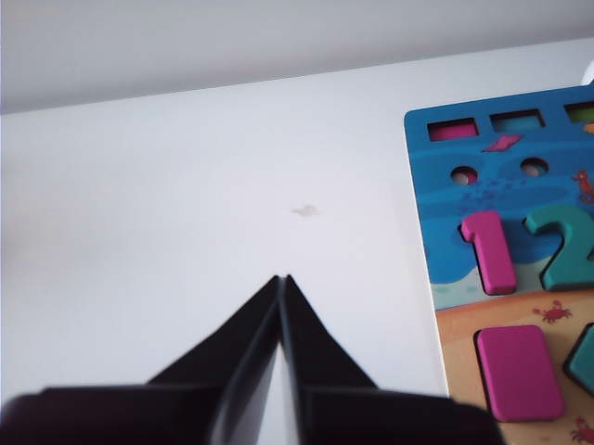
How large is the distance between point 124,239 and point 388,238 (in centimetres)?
19.0

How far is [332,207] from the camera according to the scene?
0.298m

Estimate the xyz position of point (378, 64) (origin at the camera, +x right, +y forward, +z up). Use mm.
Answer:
(88, 505, 191)

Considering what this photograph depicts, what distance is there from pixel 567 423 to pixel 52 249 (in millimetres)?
332

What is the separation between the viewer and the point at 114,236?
31.5 centimetres

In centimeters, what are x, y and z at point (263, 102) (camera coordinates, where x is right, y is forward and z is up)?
(-4.7, 47.0, 13.5)

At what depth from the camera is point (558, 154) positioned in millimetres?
215

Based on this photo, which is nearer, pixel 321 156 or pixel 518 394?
pixel 518 394

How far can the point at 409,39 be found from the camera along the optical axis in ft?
1.581

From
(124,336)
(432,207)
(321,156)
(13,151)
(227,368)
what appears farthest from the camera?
(13,151)

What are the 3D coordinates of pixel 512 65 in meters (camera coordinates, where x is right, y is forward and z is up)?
(0.209, 0.426, 0.159)

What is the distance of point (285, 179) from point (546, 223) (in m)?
0.196

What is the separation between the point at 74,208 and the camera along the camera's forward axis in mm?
361

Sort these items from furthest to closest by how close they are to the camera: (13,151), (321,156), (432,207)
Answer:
1. (13,151)
2. (321,156)
3. (432,207)

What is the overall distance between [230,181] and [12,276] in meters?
0.170

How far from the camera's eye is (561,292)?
0.583 ft

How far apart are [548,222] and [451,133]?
7.5 centimetres

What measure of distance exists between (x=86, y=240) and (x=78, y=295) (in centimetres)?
6.0

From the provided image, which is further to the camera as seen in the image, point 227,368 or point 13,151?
point 13,151

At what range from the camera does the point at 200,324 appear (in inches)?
9.46

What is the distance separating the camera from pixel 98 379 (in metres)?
0.226

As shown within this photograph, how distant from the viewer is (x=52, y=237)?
1.082ft

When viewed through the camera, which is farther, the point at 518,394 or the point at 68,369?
the point at 68,369
